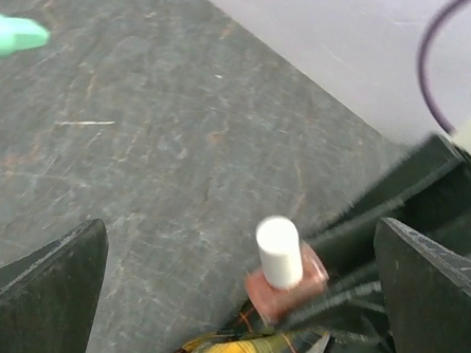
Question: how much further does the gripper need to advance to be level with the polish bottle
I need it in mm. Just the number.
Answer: 5

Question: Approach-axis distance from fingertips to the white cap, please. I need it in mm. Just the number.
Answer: 14

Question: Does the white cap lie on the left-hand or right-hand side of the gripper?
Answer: right

